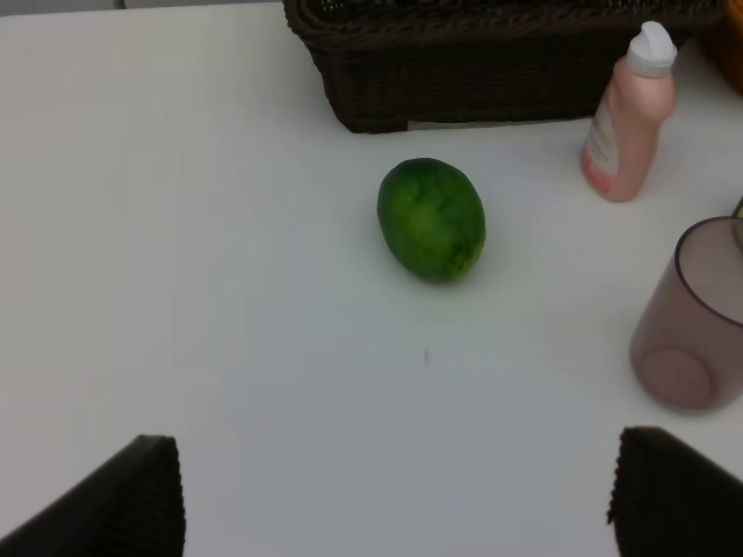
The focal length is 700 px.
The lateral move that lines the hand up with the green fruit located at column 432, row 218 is 1.2 inches to the right.
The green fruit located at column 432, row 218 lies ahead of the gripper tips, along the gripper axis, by 11.8 inches.
